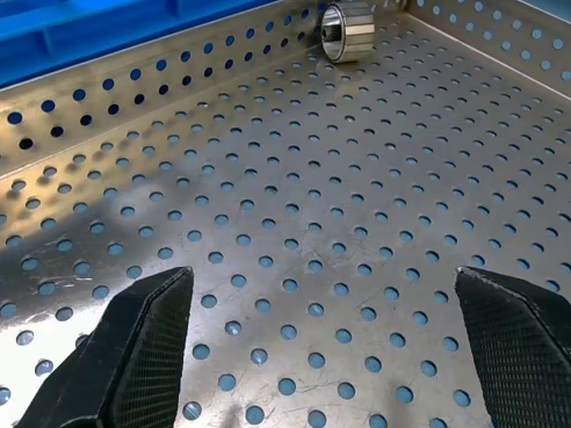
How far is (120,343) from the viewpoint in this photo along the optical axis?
2.62 inches

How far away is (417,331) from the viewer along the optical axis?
0.599 ft

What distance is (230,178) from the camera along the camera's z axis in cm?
22.7

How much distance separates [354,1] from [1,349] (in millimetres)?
268

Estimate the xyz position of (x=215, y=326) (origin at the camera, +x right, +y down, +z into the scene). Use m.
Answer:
(-0.027, 0.044, 0.175)

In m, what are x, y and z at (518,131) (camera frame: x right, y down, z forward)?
(0.139, -0.049, 0.277)

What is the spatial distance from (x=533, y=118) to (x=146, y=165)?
0.234 meters

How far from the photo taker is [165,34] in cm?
24.4

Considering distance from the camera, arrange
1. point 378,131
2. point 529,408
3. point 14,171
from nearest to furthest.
point 529,408 < point 14,171 < point 378,131

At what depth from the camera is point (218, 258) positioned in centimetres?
19.7

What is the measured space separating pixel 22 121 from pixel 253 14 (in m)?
0.137

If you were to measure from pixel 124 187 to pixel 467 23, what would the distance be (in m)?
0.274

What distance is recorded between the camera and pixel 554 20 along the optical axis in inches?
11.95

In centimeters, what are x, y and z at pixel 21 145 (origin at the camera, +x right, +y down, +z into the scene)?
(-12.6, -3.2, 21.2)

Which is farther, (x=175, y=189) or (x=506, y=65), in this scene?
(x=506, y=65)

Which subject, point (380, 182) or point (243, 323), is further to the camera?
point (380, 182)

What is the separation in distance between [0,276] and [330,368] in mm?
137

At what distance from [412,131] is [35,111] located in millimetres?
197

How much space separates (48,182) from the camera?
21.3 cm

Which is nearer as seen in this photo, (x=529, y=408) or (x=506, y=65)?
(x=529, y=408)

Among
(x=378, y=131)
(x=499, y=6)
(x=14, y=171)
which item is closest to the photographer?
(x=14, y=171)

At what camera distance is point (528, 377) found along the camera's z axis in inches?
2.90

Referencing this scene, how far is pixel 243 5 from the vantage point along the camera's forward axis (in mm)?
269
